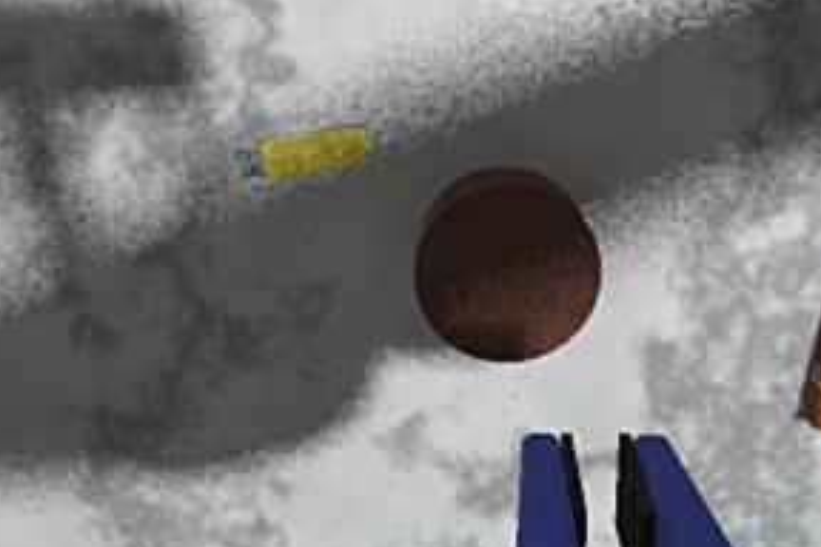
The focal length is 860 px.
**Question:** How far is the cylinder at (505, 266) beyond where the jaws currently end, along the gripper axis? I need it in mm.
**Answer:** roughly 97 mm

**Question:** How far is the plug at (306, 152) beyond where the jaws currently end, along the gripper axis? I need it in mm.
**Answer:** roughly 112 mm

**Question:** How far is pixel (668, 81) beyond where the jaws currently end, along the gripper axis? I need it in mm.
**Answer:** roughly 122 mm

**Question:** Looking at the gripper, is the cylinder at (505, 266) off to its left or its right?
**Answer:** left

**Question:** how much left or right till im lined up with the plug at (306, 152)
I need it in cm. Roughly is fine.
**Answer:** left 7 cm

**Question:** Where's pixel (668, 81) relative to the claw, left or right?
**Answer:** right

